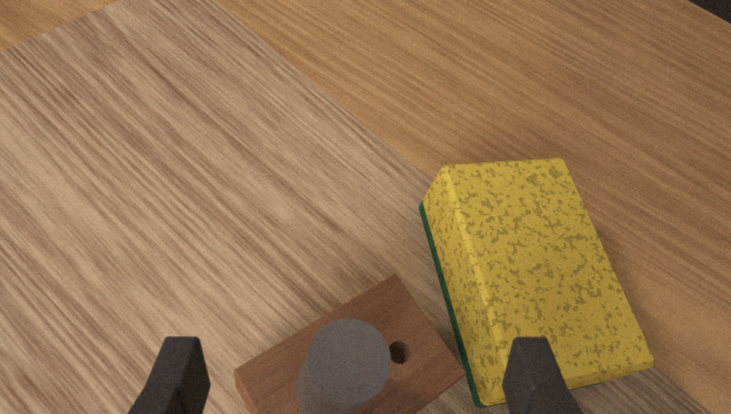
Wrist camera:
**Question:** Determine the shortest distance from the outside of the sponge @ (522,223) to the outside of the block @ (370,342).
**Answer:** Around 1.3 centimetres.

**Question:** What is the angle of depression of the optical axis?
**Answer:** Around 58 degrees.

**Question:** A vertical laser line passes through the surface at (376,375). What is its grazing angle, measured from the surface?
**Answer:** Around 90 degrees.

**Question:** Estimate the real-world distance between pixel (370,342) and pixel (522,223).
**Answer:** Around 10.8 centimetres.

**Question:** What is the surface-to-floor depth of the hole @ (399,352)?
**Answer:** Around 0.8 centimetres.

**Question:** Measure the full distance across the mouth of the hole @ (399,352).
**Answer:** Around 0.9 centimetres.

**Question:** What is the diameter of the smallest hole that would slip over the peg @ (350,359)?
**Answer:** Around 2.4 centimetres.

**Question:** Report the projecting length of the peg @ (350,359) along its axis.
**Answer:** Around 4.3 centimetres.

